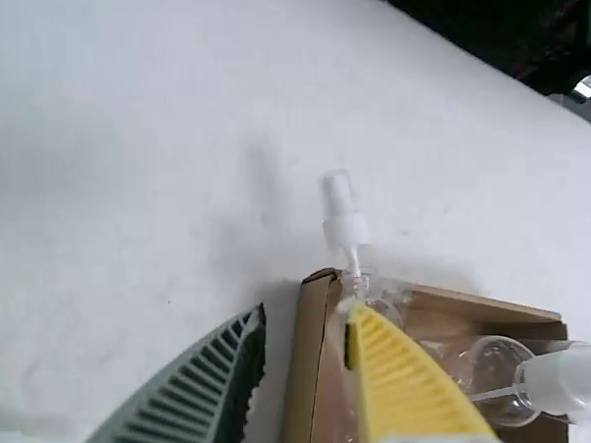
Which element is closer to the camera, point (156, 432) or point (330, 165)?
point (156, 432)

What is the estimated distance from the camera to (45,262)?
0.750ft

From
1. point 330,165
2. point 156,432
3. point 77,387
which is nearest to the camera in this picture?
point 156,432

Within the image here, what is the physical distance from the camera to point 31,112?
0.801 ft

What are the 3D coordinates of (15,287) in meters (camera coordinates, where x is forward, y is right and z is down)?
(0.222, -0.138, 0.033)

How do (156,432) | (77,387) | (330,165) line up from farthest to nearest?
(330,165) → (77,387) → (156,432)

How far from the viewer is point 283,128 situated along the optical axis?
0.970ft

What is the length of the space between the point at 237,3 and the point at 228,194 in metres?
0.138

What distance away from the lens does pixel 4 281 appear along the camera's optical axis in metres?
0.221

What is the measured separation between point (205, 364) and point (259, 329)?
0.021 m

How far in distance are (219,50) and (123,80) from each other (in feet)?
0.213

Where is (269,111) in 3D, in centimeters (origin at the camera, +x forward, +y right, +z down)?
(29.5, -1.7, -7.3)

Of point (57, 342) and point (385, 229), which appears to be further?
point (385, 229)

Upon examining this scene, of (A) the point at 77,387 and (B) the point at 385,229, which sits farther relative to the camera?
(B) the point at 385,229

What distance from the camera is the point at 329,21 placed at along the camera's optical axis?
0.328m

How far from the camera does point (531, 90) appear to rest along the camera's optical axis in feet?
1.329

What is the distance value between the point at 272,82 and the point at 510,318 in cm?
21.6

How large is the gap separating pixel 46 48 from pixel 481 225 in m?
0.313

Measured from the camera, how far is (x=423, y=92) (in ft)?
1.157

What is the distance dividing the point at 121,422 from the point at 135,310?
0.164m

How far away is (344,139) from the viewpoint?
1.021 ft

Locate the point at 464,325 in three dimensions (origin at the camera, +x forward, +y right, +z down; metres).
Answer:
(0.297, 0.114, 0.070)

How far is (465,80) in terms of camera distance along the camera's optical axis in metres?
0.381
